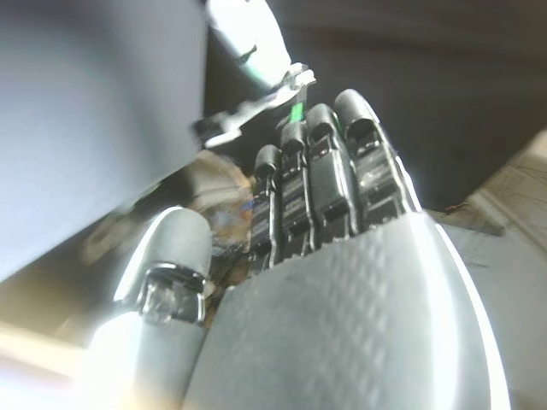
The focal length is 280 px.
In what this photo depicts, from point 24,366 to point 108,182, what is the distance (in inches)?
13.86

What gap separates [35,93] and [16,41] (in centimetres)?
5.6

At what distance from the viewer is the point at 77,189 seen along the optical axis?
421 millimetres

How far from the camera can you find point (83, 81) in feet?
1.25

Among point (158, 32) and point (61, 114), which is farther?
point (158, 32)

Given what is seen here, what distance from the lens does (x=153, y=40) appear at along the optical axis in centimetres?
51.4

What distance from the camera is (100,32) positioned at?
15.22 inches

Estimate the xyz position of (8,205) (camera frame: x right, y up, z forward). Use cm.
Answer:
(-32.7, 1.5, 31.7)

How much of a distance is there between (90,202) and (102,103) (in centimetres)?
15.6

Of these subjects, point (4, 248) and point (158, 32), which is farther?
point (158, 32)

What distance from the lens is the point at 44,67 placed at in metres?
0.32

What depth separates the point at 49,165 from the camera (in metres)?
0.36

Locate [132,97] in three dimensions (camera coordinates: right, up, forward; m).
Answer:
(-0.284, 0.215, 0.499)

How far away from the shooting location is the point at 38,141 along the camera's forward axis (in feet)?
1.11

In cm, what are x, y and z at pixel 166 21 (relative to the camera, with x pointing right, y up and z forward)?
(-24.4, 37.9, 53.7)

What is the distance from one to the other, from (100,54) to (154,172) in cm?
27.7

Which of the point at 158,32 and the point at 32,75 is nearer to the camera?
the point at 32,75

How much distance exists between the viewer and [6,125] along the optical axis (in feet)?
0.96

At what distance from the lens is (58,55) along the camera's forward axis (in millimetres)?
333

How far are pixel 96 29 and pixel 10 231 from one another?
287 mm

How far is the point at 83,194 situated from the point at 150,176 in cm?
20.3
